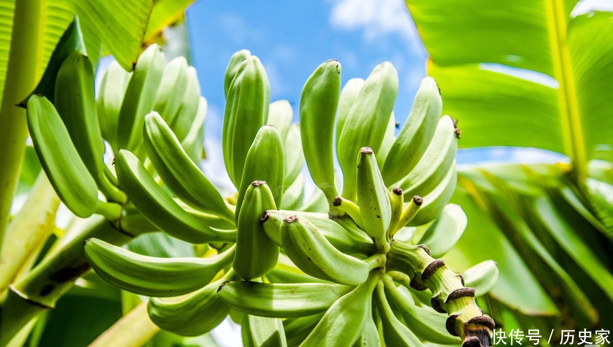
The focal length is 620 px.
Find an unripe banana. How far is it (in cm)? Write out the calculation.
Location: (83, 118)
Opposite edges: (66, 58), (108, 199)
Size in the image = sqrt((108 - 66)^2 + (199 - 58)^2) = 147 px
Real size ≈ 14.5 cm
Distance = focal length * real size / size in the image = 620 * 14.5 / 147 = 61.2 cm
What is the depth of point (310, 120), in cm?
59.3
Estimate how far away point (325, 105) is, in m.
0.585
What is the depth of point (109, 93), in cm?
73.0
